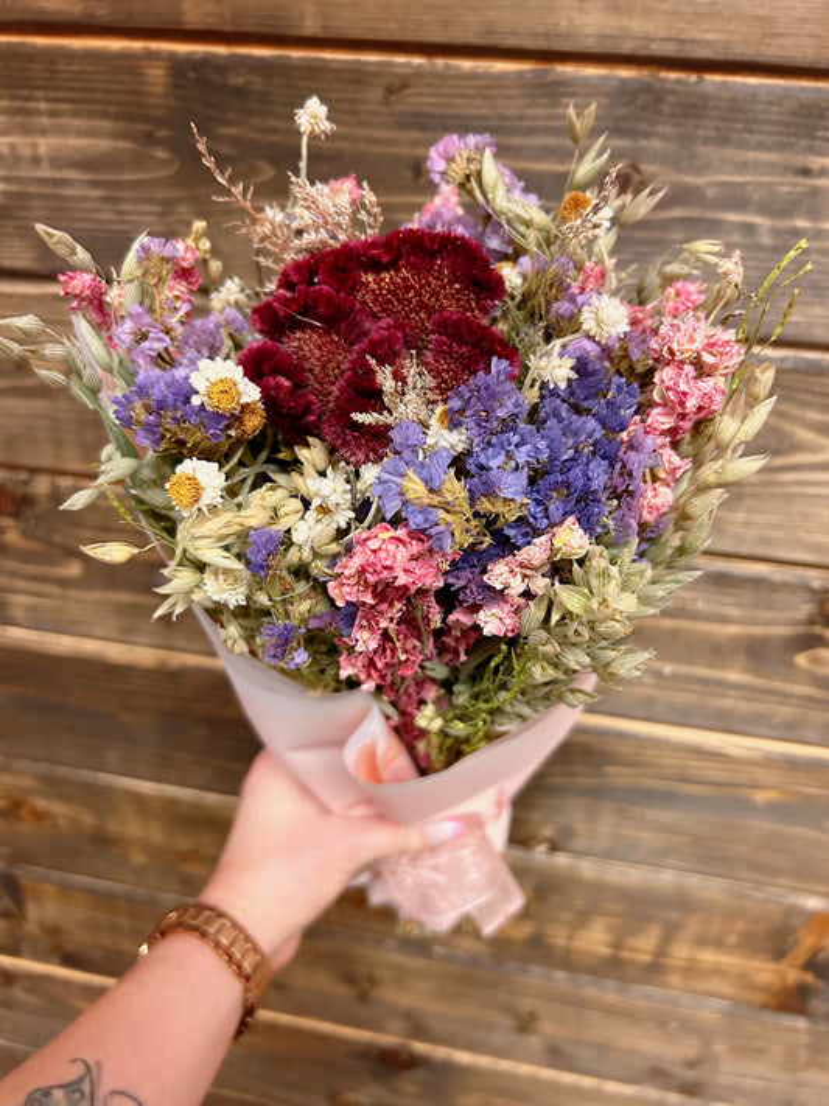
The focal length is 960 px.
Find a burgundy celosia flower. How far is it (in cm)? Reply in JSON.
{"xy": [374, 332], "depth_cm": 53.8}
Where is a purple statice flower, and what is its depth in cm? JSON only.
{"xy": [165, 409], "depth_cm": 53.6}
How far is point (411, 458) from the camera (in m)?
0.517
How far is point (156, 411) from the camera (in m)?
0.539
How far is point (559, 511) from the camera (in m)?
0.528
